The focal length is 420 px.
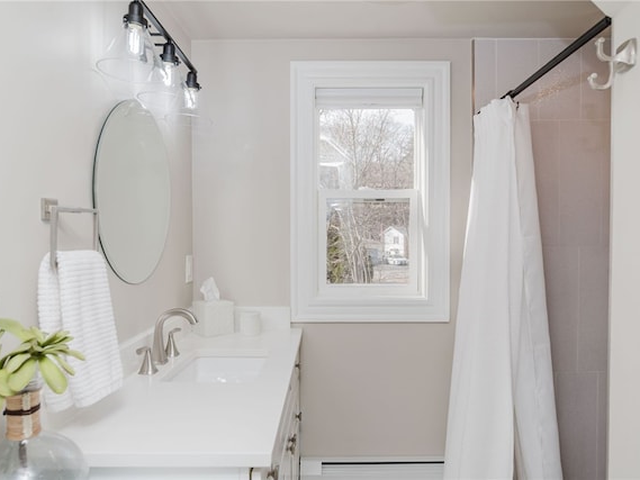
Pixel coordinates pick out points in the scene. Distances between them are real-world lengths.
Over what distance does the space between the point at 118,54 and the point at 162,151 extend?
0.53 m

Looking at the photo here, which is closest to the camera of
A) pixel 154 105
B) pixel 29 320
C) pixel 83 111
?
pixel 29 320

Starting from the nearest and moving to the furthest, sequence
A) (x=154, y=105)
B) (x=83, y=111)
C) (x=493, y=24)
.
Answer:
(x=83, y=111) → (x=154, y=105) → (x=493, y=24)

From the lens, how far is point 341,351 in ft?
7.07

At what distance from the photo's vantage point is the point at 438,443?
2145 millimetres

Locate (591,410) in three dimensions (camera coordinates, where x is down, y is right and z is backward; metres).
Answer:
(0.84, 1.33, -2.06)

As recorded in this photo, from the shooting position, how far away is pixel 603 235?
2.05 meters

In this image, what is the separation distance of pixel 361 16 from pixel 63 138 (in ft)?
4.46

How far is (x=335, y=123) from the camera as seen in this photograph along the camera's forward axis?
2.21 m

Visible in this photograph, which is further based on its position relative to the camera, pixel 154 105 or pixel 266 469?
pixel 154 105

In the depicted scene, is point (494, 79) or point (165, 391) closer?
point (165, 391)

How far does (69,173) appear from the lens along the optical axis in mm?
1128

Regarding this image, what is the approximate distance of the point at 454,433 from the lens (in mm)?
1756

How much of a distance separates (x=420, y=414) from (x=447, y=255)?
820 mm

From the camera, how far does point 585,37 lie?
125cm

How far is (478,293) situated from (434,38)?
1.29 metres

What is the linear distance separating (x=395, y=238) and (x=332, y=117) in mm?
718

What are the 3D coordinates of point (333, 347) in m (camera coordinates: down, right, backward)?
(0.55, 0.07, -2.15)

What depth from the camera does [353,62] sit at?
2.10 metres

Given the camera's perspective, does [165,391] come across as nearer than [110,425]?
No

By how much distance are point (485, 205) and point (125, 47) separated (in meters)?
1.38

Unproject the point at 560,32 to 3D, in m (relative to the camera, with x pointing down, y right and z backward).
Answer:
(-1.00, 1.16, -2.02)

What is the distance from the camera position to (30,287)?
3.22 feet
